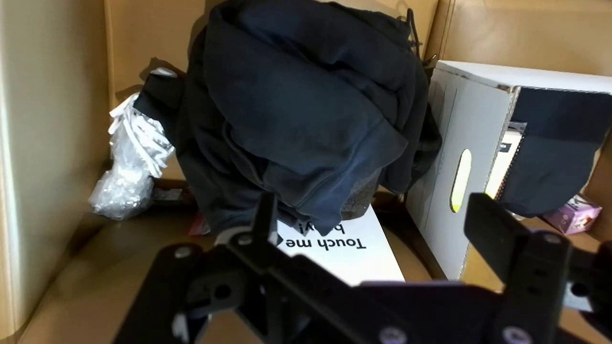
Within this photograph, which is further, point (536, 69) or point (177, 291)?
point (536, 69)

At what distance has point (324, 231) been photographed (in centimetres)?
54.9

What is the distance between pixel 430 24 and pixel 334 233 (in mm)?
429

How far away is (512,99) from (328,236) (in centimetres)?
32.0

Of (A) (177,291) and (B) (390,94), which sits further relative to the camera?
(B) (390,94)

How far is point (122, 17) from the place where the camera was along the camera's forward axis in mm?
566

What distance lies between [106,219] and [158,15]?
36.2 centimetres

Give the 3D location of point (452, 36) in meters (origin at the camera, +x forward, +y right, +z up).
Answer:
(0.662, 0.273, 0.258)

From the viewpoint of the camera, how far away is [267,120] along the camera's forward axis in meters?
0.462

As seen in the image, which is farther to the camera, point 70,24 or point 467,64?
point 467,64

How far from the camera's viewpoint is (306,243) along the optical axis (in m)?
0.542

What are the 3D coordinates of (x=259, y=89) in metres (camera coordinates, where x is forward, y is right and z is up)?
(0.454, -0.061, 0.109)

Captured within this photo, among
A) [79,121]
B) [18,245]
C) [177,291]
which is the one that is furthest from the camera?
[79,121]

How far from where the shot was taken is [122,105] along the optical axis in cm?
58.7

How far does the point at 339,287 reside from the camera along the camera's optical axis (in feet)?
0.289

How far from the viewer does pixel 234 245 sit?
0.369ft

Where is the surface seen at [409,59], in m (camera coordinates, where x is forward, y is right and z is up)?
(0.507, 0.147, 0.165)

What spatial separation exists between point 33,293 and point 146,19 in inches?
16.95

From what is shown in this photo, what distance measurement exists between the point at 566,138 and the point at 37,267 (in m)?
0.896

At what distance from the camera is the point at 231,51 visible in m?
0.452

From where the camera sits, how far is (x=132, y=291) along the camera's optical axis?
1.604 ft

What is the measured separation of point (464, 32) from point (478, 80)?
22.1cm

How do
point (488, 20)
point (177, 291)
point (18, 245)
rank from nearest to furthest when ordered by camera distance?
point (177, 291)
point (18, 245)
point (488, 20)
